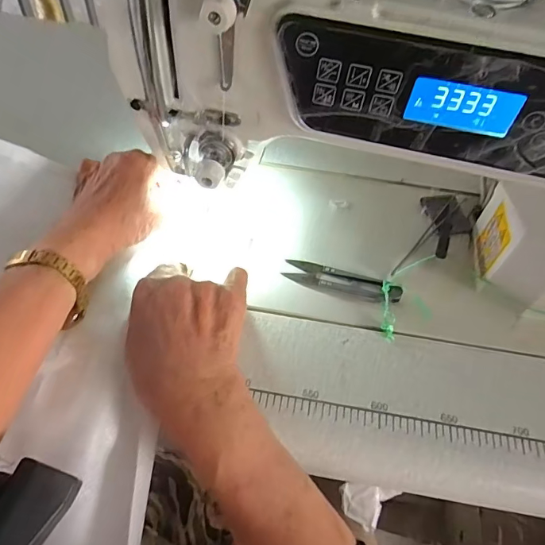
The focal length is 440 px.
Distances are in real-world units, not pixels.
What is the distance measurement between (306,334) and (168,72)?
0.209m

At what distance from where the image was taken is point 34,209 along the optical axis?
1.159 feet

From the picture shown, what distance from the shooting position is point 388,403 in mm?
321

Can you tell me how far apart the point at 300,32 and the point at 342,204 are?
0.744ft

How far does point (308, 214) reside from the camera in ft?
1.396

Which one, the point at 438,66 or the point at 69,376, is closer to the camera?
the point at 438,66

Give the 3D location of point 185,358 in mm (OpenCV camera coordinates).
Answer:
(-54, 53, 275)

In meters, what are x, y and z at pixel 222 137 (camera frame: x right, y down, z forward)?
(-0.032, -0.086, 0.282)

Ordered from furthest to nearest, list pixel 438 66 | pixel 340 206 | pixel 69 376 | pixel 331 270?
pixel 340 206 > pixel 331 270 > pixel 69 376 > pixel 438 66

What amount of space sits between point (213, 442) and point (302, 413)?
0.273 feet

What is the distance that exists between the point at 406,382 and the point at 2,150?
0.374 m

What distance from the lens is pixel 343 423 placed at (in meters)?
0.312

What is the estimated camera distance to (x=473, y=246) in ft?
1.332

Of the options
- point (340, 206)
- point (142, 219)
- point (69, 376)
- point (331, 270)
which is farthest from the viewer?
point (340, 206)

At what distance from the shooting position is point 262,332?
34.8 cm

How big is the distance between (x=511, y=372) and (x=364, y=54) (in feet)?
0.856

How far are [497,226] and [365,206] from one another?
121 millimetres

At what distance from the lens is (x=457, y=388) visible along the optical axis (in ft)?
1.100

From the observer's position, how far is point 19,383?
0.836ft

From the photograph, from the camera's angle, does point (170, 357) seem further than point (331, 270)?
No

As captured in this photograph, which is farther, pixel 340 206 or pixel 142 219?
pixel 340 206

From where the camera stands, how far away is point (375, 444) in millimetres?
306

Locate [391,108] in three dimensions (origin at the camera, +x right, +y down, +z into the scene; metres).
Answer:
(0.065, -0.090, 0.243)
